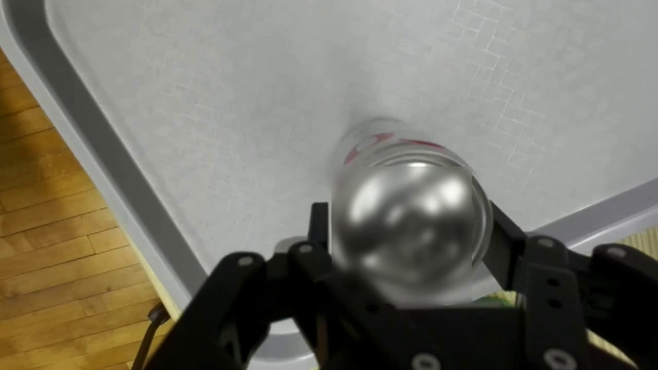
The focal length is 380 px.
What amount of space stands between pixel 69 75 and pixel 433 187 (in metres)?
0.212

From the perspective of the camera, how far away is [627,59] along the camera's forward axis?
0.705ft

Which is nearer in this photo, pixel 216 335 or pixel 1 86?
pixel 216 335

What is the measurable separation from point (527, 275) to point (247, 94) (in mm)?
176

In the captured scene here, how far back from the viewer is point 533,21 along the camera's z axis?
21.0 cm

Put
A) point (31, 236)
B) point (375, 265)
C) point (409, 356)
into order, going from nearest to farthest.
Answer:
point (409, 356), point (375, 265), point (31, 236)

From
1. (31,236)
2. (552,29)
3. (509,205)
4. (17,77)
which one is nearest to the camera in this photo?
(552,29)

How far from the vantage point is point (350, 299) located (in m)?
0.088

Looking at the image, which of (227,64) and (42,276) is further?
(42,276)

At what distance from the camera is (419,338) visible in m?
0.074

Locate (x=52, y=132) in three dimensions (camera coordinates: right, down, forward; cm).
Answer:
(-71.4, -12.2, 95.6)

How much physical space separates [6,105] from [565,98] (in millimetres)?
1200

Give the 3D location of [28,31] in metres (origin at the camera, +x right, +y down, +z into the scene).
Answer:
(-0.165, -0.081, 0.203)

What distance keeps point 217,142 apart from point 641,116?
10.01 inches

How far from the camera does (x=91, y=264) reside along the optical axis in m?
1.053

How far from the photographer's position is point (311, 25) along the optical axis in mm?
210

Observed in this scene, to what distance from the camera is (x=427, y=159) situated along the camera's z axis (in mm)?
133

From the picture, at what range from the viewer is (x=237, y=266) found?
111mm

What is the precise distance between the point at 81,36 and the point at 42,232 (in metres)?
1.068

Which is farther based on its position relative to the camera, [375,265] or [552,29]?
[552,29]

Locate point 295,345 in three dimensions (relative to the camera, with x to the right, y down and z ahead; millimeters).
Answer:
(-25, 113, 257)

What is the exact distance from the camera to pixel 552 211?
9.40 inches

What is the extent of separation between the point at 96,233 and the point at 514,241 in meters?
1.151
